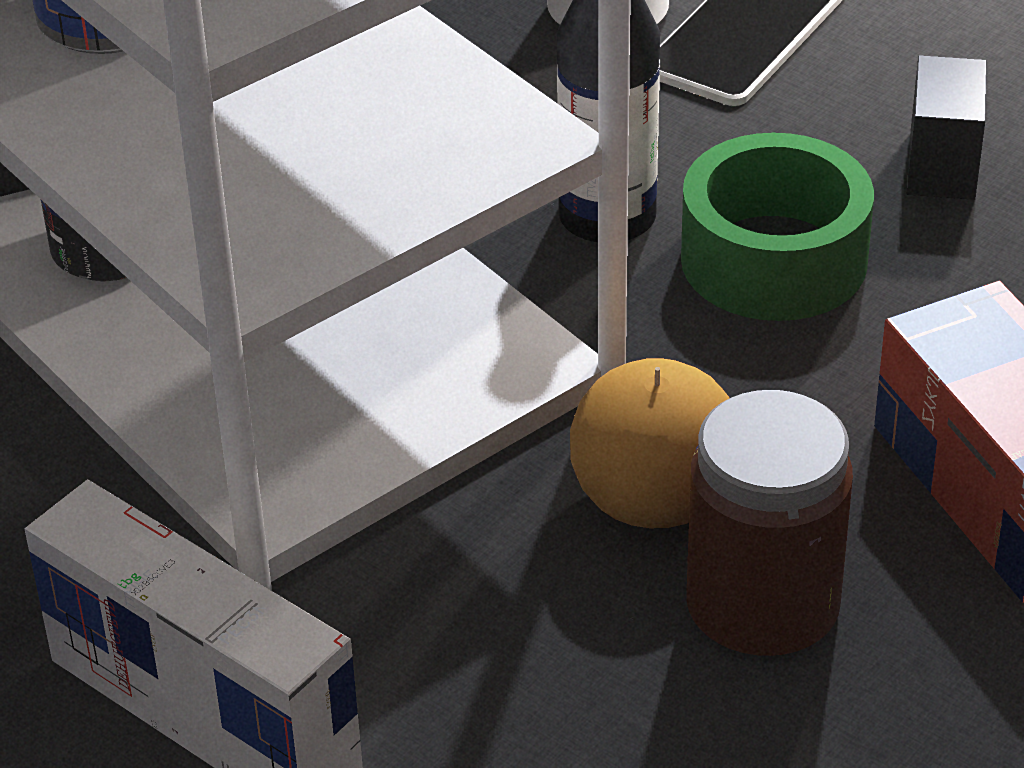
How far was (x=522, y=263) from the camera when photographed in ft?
4.64

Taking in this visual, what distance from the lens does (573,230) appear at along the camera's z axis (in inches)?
56.32

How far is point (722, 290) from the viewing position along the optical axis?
1.38m

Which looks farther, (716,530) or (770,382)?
(770,382)

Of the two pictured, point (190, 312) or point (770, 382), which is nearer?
point (190, 312)

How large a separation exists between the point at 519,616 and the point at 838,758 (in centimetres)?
16.7

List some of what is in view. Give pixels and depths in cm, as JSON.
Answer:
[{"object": "box", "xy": [191, 640], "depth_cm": 110.4}]

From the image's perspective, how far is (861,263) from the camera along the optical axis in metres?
1.38

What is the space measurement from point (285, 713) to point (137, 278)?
8.76 inches

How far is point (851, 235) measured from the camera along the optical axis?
1.35 metres

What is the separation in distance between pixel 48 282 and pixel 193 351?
10.1 centimetres

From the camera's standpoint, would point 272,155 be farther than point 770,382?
No

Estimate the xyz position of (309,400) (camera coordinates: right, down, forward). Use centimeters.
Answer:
(-10.2, 0.8, 131.5)

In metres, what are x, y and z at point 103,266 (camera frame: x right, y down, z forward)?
(-0.216, -0.062, 1.373)

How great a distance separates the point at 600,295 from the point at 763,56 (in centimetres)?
30.6

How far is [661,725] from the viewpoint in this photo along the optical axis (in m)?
1.17

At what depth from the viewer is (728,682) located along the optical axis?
3.908ft

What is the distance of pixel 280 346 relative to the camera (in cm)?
134.6
